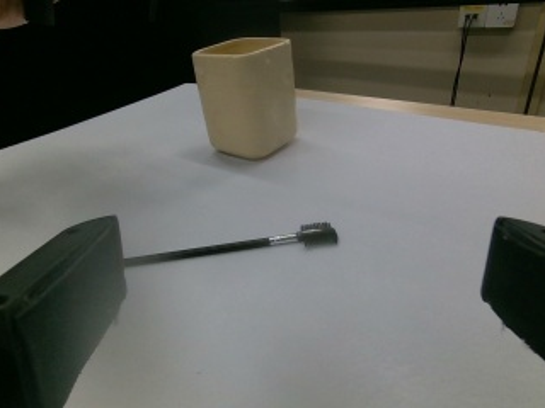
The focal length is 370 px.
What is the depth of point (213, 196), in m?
0.347
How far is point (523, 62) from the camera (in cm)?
122.1
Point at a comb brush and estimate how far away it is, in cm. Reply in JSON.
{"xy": [249, 247], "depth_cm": 27.6}
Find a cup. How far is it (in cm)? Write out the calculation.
Location: (247, 96)
Endpoints: (201, 104), (296, 93)
Apparent size = sqrt((296 - 201)**2 + (104 - 93)**2) = 96 px
Real size ~ 10.1 cm
Depth = focal length * real size / apparent size = 370 * 10.1 / 96 = 38.9 cm
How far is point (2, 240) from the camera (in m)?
0.323
